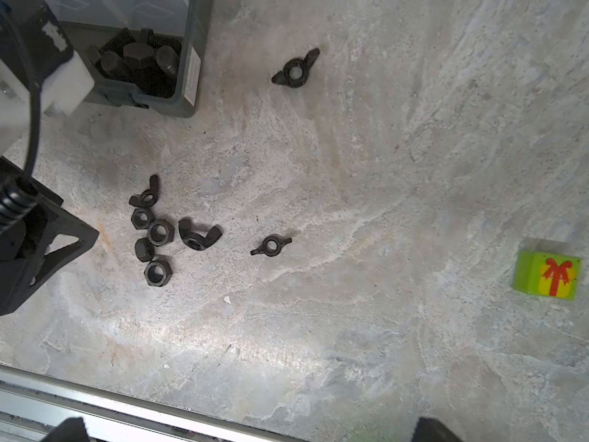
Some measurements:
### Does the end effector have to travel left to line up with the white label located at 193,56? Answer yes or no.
Yes

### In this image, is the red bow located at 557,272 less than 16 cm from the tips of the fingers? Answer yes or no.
No

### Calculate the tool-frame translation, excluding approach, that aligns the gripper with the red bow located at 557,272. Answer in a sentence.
To center the red bow located at 557,272 on the tool axis, the gripper moves 214 mm right and 36 mm down.

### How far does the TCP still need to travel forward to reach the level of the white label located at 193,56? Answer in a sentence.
Depth-wise, along the approach, the white label located at 193,56 lies in front of the fingers by 225 mm.

